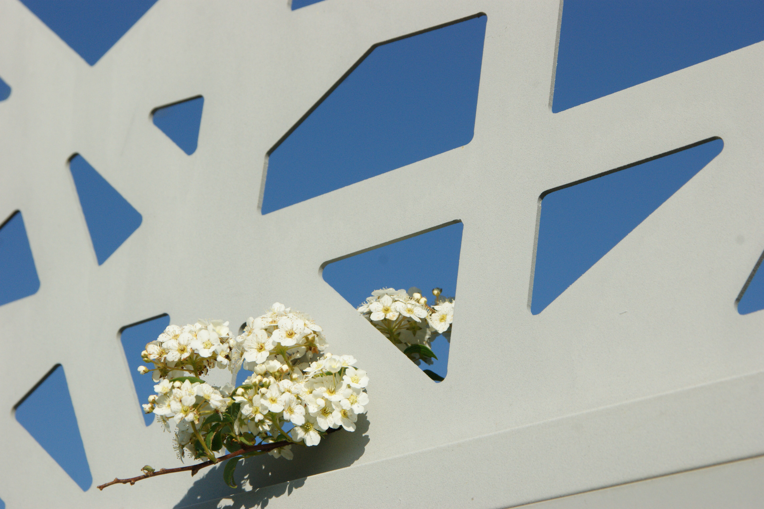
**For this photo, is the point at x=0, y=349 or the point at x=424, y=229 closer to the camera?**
Looking at the point at x=0, y=349 and the point at x=424, y=229, the camera sits closer to the point at x=424, y=229.

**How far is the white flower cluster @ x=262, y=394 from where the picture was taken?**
The white flower cluster @ x=262, y=394 appears at a camera distance of 439 mm.

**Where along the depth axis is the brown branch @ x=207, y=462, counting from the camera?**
The camera is separated from the brown branch @ x=207, y=462 by 460 mm.

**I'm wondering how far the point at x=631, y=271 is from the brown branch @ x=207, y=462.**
The point at x=631, y=271 lies at a distance from the brown branch @ x=207, y=462 of about 198 mm.

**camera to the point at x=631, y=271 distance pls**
Relative to the camera, the point at x=631, y=271 sits at a depth of 414 mm.

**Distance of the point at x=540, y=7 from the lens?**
Measured from the camera, the point at x=540, y=7 is 468 mm away.

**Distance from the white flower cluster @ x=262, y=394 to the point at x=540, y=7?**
The direct distance between the point at x=540, y=7 and the white flower cluster @ x=262, y=394 works out to 207 mm.

